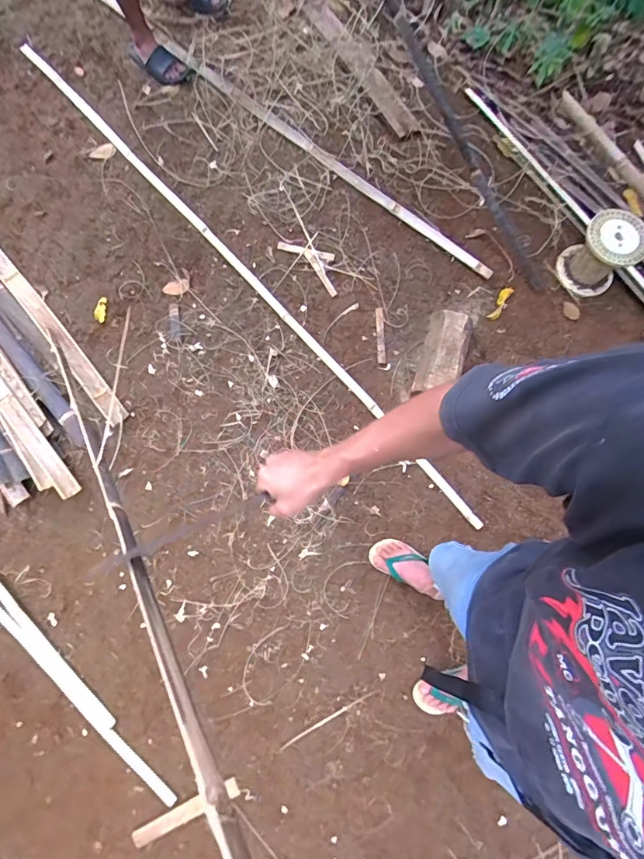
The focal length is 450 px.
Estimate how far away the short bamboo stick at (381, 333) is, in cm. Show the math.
Edges: (379, 307), (382, 366)
Physical size ≈ 20.3 cm
Size in the image = sqrt((382 - 379)^2 + (366 - 307)^2) = 59 px
Distance from the camera = focal length * physical size / size in the image = 450 * 20.3 / 59 = 154.8 cm
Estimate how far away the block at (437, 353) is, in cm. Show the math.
Edges: (444, 309), (423, 391)
Physical size ≈ 27.4 cm
Size in the image = sqrt((444 - 423)^2 + (391 - 309)^2) = 85 px
Distance from the camera = focal length * physical size / size in the image = 450 * 27.4 / 85 = 145.1 cm
